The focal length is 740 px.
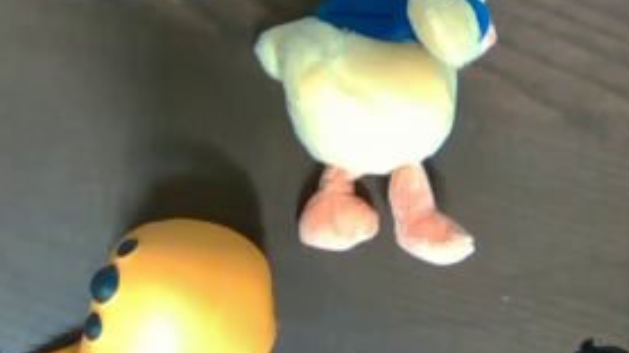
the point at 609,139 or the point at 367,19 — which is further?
the point at 609,139

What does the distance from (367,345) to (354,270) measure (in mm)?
31

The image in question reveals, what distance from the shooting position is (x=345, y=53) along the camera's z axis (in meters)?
0.27

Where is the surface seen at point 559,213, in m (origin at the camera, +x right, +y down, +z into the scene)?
(0.107, 0.016, 0.345)

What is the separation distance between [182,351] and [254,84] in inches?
4.99

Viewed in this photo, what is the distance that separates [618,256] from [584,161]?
0.145 ft

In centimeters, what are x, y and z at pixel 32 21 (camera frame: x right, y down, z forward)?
(-12.3, -6.8, 30.5)

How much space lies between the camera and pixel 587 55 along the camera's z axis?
0.36 m

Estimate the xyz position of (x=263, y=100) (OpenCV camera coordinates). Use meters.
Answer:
(-0.023, -0.034, 0.322)

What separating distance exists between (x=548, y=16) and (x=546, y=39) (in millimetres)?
11

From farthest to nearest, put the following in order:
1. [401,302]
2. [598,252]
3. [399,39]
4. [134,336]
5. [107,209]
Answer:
1. [598,252]
2. [401,302]
3. [107,209]
4. [399,39]
5. [134,336]

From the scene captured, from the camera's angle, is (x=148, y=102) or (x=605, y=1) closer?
(x=148, y=102)

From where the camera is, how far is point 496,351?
1.088 feet

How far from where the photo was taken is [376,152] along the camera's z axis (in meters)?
0.28

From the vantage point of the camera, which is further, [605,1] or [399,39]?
[605,1]

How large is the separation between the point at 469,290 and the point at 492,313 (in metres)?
0.01

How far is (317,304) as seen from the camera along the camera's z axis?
0.32 metres

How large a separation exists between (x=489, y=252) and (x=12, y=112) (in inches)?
8.48

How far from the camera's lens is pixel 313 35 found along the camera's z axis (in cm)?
26.7

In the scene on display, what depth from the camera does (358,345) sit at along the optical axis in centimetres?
32.0

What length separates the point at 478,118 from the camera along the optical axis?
0.34 metres

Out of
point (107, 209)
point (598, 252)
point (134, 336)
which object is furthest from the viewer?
point (598, 252)

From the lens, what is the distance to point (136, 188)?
1.006ft
